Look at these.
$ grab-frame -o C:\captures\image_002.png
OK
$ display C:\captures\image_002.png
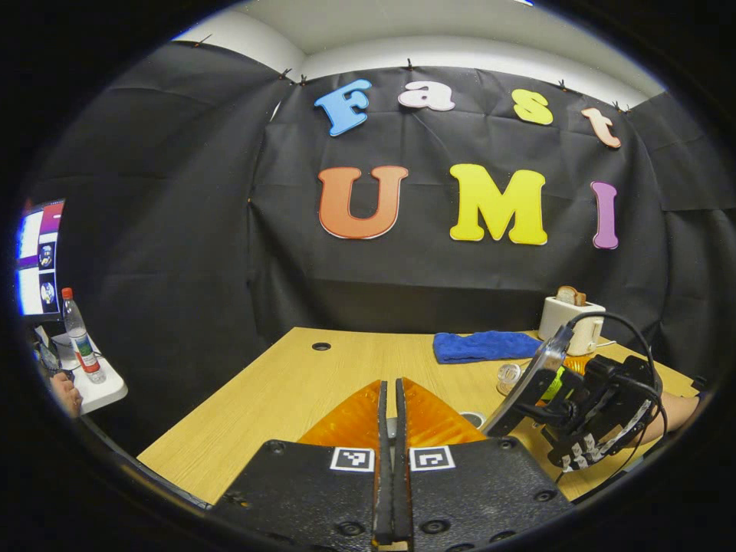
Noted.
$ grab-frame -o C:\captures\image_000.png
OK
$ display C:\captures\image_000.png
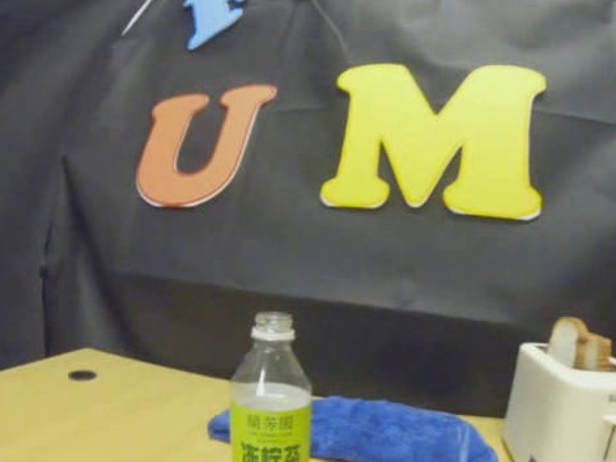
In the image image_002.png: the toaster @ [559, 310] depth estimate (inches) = 21.3
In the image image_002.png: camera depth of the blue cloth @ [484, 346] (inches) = 22.1
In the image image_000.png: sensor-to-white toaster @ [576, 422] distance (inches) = 11.9
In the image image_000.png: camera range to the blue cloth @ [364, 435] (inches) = 17.7
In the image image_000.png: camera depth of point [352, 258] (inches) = 26.9
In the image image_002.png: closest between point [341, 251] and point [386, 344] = point [386, 344]
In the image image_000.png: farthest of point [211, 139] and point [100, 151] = point [100, 151]
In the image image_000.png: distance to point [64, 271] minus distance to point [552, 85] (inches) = 16.5
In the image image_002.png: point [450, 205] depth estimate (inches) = 28.4
